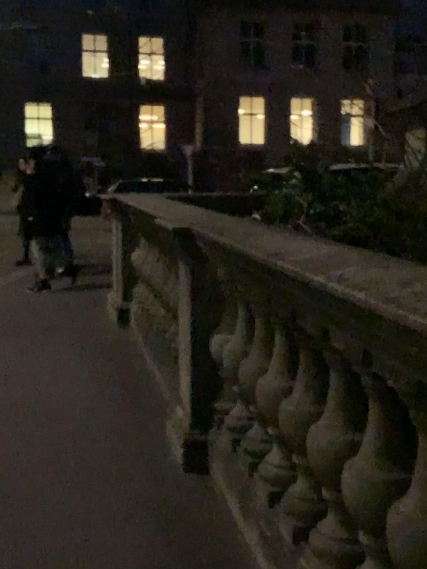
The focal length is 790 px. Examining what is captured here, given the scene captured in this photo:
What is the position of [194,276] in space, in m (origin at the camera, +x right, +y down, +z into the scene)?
(-0.08, -0.03, 3.51)

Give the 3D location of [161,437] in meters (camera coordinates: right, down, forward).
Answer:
(-0.24, 0.72, 3.69)

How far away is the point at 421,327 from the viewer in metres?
1.22

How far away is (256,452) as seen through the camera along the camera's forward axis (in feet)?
9.04

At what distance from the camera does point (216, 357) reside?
10.9 feet

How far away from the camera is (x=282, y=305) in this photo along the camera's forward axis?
2.38 meters

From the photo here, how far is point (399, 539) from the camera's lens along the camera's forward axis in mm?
1573

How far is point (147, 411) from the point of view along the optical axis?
406 centimetres

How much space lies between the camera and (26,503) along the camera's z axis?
300 cm

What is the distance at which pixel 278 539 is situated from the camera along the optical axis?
7.81 ft

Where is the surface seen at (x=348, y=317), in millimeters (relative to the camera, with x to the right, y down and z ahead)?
(304, 74, 1773)

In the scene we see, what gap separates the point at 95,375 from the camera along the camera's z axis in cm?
473
